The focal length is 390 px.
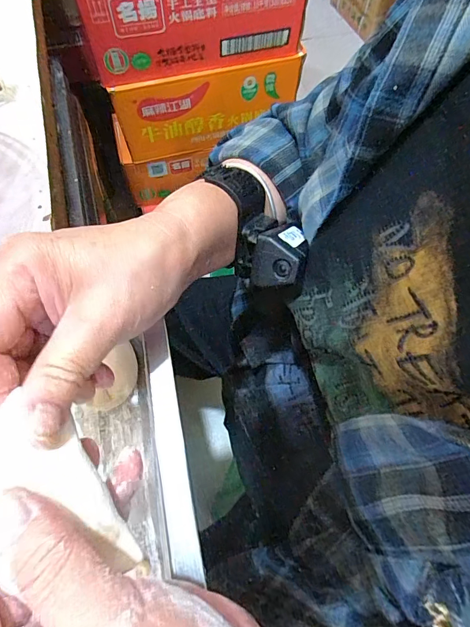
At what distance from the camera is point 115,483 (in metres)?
0.180

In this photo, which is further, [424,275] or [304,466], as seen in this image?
[304,466]

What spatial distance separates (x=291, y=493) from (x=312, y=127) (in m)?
0.277

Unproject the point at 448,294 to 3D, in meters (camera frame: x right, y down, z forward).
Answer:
(0.092, -0.010, 0.173)

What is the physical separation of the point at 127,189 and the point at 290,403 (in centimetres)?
87.9

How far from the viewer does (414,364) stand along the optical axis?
0.556 ft

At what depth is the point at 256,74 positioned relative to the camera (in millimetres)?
795

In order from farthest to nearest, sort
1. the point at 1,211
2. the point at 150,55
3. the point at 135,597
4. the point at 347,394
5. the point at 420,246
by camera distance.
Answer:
the point at 150,55
the point at 1,211
the point at 347,394
the point at 420,246
the point at 135,597

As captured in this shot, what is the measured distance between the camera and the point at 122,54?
69.3 centimetres

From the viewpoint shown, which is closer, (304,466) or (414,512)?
(414,512)

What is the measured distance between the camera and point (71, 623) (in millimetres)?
125

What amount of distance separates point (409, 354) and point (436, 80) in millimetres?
123

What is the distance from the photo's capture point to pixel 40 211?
338mm

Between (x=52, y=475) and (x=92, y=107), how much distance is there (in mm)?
830

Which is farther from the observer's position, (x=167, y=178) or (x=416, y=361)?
(x=167, y=178)

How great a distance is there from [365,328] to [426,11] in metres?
0.150

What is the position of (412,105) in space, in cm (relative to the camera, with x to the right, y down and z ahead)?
(8.4, -10.0, 17.5)

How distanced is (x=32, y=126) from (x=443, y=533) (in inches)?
17.77

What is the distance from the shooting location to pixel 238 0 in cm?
64.6

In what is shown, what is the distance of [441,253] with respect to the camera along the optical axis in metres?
0.175

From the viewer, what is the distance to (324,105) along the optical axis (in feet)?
0.890

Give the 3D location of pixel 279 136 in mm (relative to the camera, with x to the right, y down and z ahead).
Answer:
(35, -140, 289)

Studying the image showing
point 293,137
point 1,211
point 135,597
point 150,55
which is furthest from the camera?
point 150,55
